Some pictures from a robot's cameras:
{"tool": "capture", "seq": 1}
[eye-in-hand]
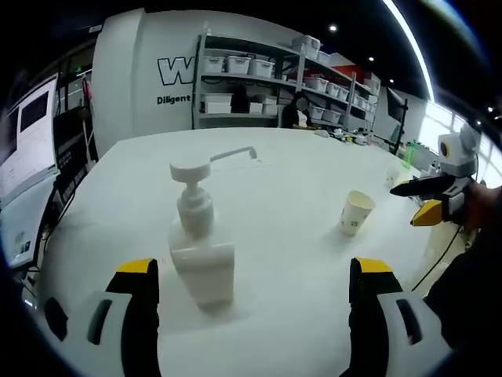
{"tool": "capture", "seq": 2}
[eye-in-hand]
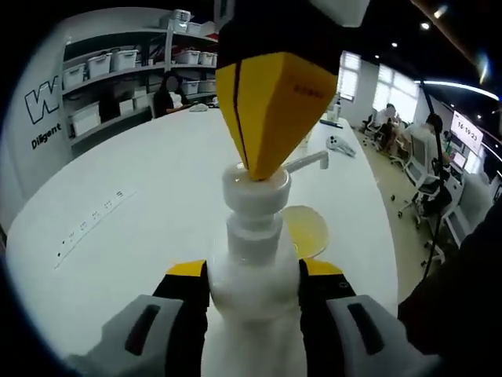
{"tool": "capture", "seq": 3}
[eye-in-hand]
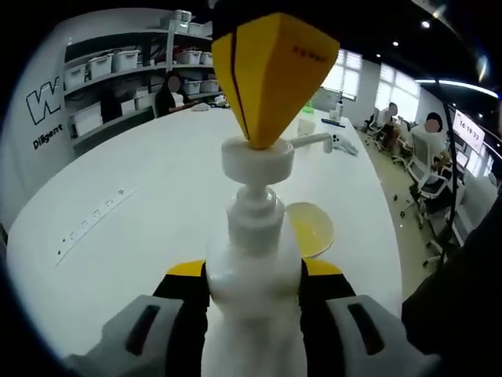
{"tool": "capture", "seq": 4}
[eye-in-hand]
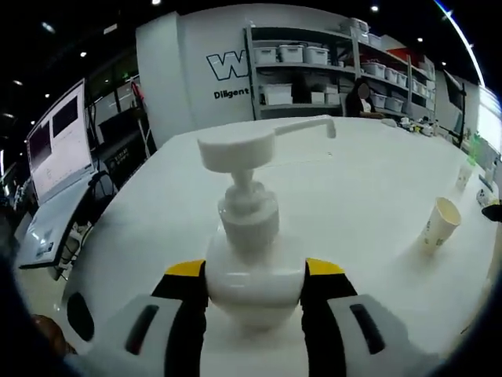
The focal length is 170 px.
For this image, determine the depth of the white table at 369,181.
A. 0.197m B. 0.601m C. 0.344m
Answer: C. 0.344m
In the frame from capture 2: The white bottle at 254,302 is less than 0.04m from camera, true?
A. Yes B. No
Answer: B. No
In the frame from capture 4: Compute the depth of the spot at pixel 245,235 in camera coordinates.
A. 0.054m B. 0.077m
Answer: B. 0.077m
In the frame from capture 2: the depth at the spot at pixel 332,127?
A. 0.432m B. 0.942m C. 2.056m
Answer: B. 0.942m
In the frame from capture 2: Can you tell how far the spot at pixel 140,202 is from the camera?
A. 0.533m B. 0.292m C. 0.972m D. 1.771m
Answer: B. 0.292m
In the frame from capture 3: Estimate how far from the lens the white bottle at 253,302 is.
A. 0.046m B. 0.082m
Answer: B. 0.082m
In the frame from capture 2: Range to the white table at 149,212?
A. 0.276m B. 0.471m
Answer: A. 0.276m
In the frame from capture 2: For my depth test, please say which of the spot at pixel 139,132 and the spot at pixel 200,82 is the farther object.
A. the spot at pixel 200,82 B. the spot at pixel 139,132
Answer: A. the spot at pixel 200,82
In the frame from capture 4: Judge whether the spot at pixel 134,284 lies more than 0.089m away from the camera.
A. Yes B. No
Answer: A. Yes
